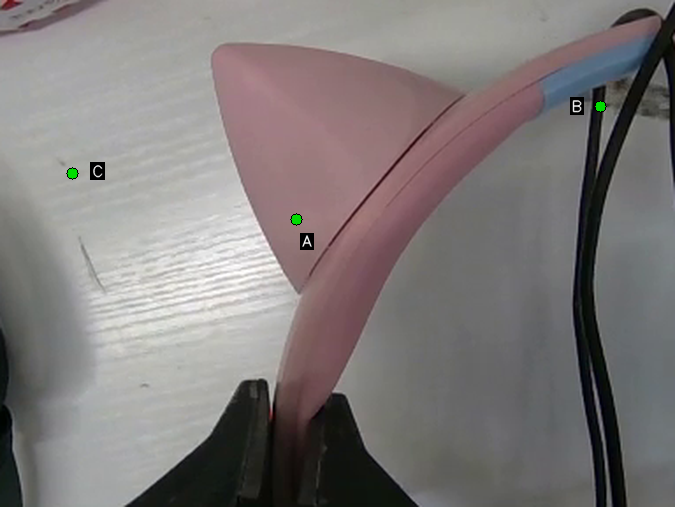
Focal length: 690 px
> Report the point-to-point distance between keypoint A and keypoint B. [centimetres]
~11.7 cm
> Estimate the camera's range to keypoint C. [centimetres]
~22.2 cm
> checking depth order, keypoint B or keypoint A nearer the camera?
Keypoint A
